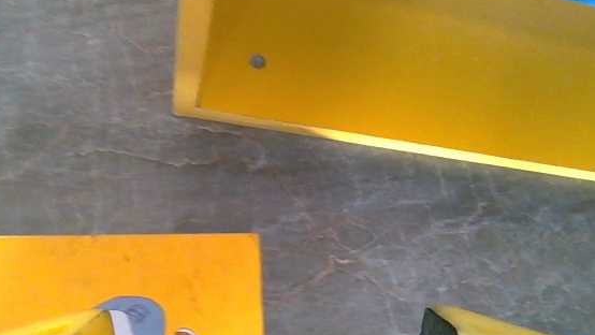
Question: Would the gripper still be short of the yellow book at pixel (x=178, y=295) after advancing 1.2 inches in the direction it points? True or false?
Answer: True

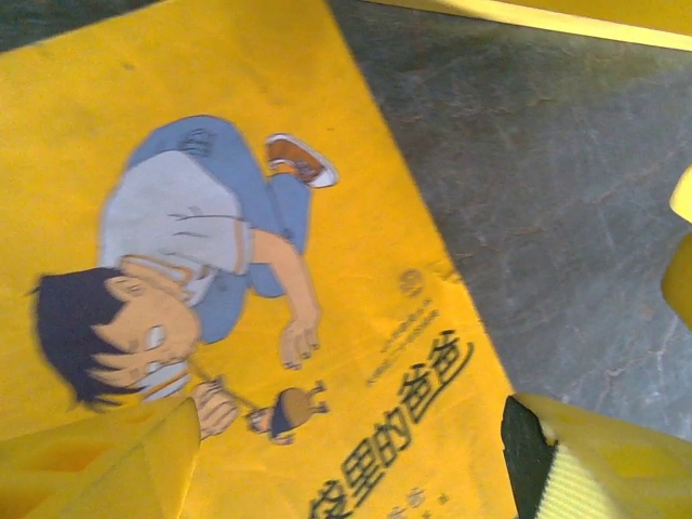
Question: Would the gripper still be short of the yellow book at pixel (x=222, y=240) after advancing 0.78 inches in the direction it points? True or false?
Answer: True

